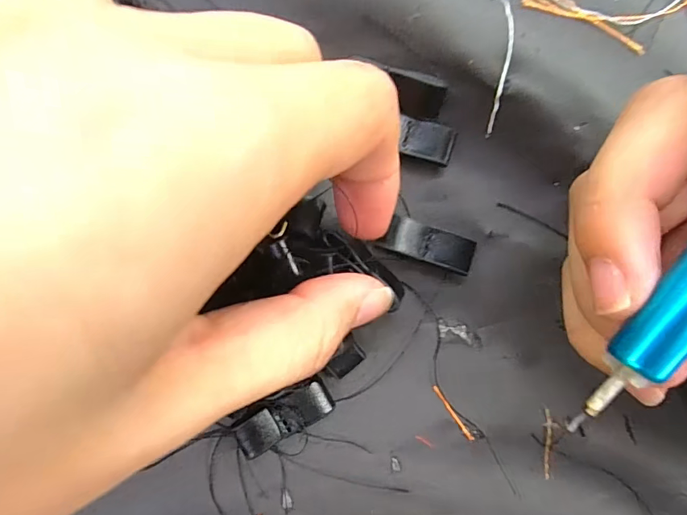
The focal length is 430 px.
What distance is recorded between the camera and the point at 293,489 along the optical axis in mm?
126

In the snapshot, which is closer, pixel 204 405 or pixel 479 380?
pixel 204 405

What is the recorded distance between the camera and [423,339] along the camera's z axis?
12.7 cm

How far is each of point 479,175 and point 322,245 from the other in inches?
2.02

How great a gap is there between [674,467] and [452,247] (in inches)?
3.84

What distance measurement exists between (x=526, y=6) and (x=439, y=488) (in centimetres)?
14.7

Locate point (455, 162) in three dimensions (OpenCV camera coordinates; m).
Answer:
(0.033, -0.028, 0.127)

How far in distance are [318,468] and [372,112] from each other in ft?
0.330

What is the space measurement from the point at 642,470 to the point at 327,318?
118 mm

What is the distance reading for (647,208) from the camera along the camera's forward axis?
0.082 m

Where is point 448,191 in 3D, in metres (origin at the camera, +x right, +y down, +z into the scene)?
(0.031, -0.019, 0.128)

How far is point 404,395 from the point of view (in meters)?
0.127

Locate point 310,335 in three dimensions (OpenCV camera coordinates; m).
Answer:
(-0.006, 0.015, 0.083)

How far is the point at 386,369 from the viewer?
126 millimetres

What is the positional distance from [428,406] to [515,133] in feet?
0.269

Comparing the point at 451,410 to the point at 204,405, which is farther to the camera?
the point at 451,410

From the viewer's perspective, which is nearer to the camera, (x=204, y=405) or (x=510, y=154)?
(x=204, y=405)

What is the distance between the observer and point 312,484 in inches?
4.96

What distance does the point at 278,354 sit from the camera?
0.256ft

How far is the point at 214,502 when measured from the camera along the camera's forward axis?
12.4 cm

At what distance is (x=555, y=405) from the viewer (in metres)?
0.129
